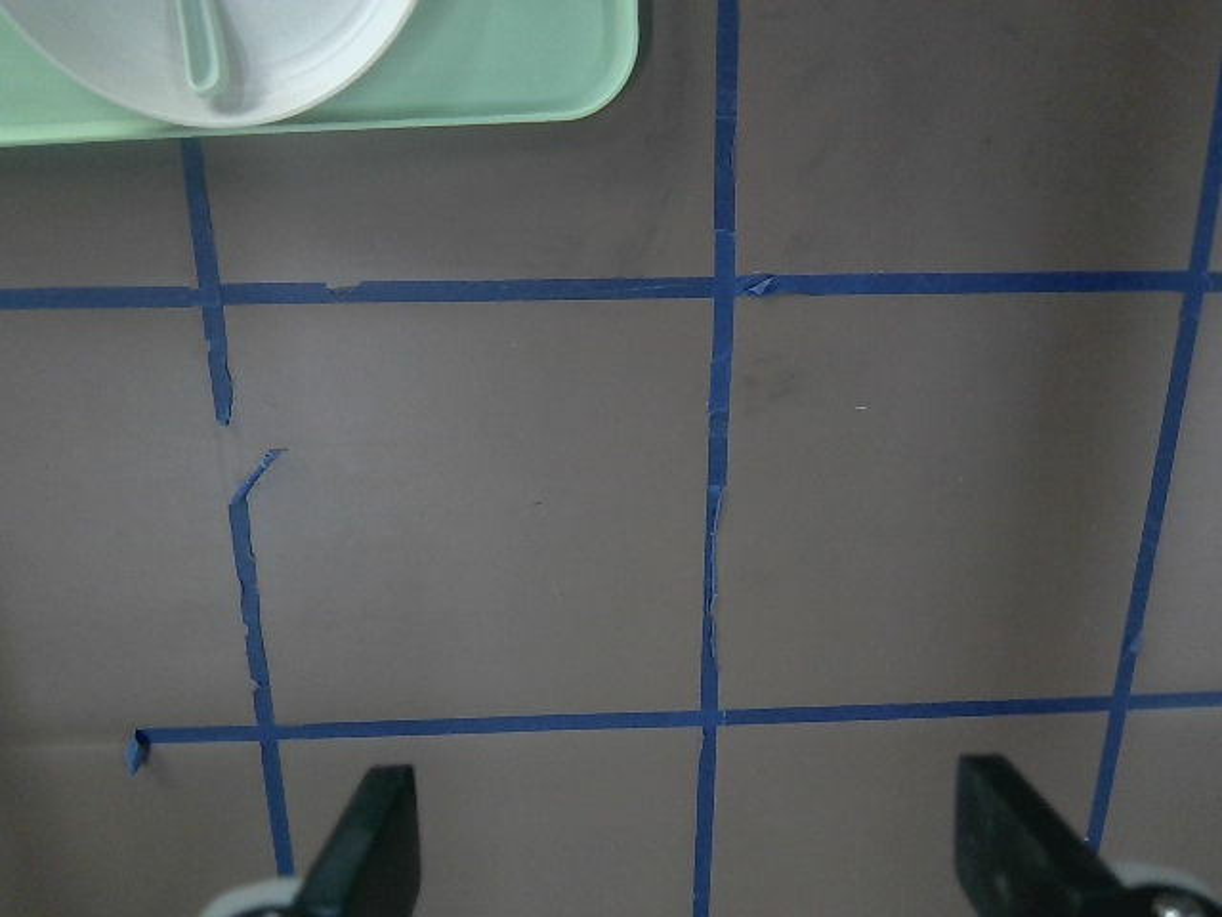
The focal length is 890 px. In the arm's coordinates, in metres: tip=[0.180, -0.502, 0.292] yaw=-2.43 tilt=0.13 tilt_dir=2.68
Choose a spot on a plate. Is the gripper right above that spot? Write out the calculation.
Plate: pixel (291, 52)
Spot straight below the gripper: (612, 445)
Error right in the picture ≈ -0.137 m
Error up in the picture ≈ 0.184 m
Picture right, in the arm's axes = (cos(yaw), sin(yaw)) = (cos(-2.43), sin(-2.43)) = (-0.757, -0.653)
Picture up, in the arm's axes = (-sin(yaw), cos(yaw)) = (0.653, -0.757)
Move = error right · picture right + error up · picture up = -0.137 · (-0.757, -0.653) + 0.184 · (0.653, -0.757) = (0.224, -0.050) m
Target = tip + move = (0.180, -0.502) + (0.224, -0.050) = (0.404, -0.552) m
Length of the move = √(0.224² + (-0.050)²) = 0.230 m
Lined up (within 0.02 m)? 0.230 ≥ 0.02, so no
